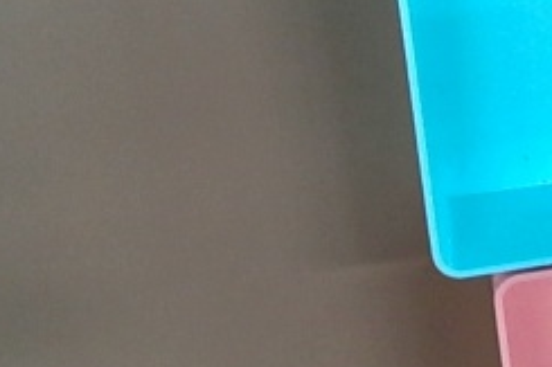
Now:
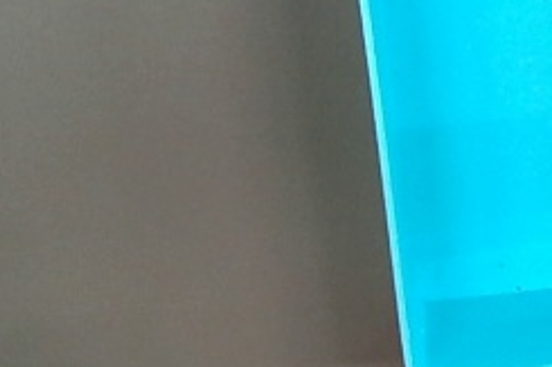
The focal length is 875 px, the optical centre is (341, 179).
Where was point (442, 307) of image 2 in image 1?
[467, 201]
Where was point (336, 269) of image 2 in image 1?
[358, 165]
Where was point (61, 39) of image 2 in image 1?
out of view
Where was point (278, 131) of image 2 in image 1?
[294, 23]
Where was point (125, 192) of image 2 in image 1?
[138, 91]
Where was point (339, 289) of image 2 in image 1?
[360, 185]
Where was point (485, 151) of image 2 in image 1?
[509, 39]
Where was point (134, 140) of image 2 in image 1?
[146, 36]
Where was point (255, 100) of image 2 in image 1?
out of view
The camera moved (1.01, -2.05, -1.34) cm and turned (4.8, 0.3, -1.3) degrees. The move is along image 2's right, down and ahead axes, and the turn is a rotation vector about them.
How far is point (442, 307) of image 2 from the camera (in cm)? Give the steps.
Same point in image 1: (467, 201)
Lens distortion: small
Without the rotation = (467, 201) rotated by (-4.8, -0.3, 1.3) degrees = (462, 277)
Disparity in y = 277 - 307 = -30 px
Pixels from centre = 277 - 179 = 98 px
Depth = (focal length × move down - pixels from centre × move ahead) / disparity = (875 × (-2.05) - 98 × (-1.34)) / (-30) = (-1793.75 - (-131.32)) / (-30) = -1662.43 / (-30) = 55.4 cm
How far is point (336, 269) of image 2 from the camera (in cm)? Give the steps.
Same point in image 1: (358, 165)
Lens distortion: small
Without the rotation = (358, 165) rotated by (-4.8, -0.3, 1.3) degrees = (353, 239)
Disparity in y = 239 - 269 = -30 px
Pixels from centre = 239 - 179 = 60 px
Depth = (focal length × move down - pixels from centre × move ahead) / disparity = (875 × (-2.05) - 60 × (-1.34)) / (-30) = (-1793.75 - (-80.4)) / (-30) = -1713.35 / (-30) = 57.1 cm
